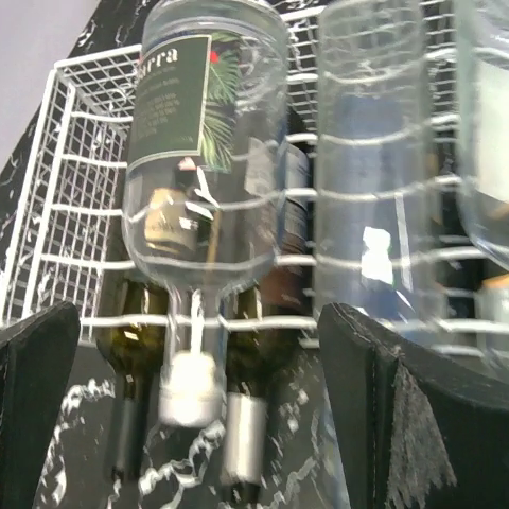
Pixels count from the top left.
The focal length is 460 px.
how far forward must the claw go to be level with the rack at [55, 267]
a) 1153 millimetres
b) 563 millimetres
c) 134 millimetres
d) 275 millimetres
c) 134 millimetres
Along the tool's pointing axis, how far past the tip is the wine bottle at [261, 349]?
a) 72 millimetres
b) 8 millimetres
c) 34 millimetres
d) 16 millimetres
a) 72 millimetres
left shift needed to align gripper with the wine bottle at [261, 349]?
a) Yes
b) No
b) No
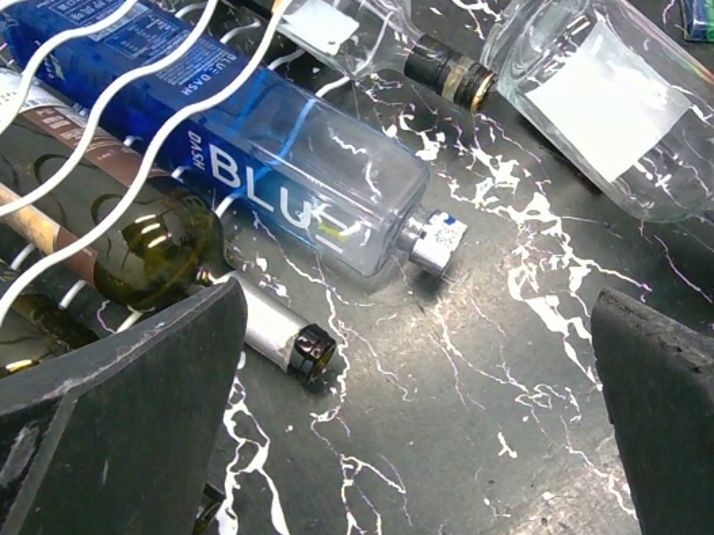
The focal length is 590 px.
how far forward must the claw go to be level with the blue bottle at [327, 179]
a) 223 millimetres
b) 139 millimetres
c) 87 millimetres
b) 139 millimetres
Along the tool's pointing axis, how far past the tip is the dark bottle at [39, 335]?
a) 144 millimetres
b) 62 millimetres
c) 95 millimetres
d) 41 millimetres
b) 62 millimetres
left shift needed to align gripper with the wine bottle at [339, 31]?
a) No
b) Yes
b) Yes
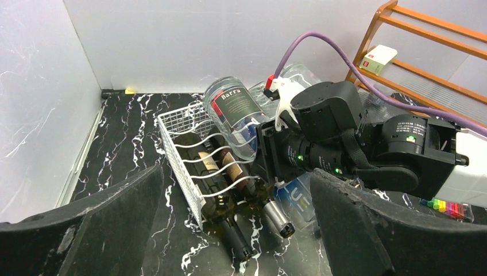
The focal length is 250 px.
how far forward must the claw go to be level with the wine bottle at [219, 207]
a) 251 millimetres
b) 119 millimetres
b) 119 millimetres
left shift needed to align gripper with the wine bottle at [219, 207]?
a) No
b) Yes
b) Yes
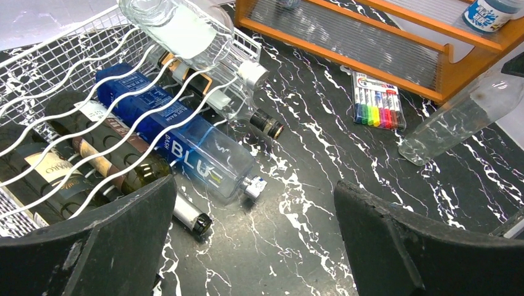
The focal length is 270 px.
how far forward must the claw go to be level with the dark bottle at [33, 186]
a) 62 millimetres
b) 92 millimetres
b) 92 millimetres
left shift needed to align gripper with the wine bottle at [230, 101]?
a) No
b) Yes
b) Yes
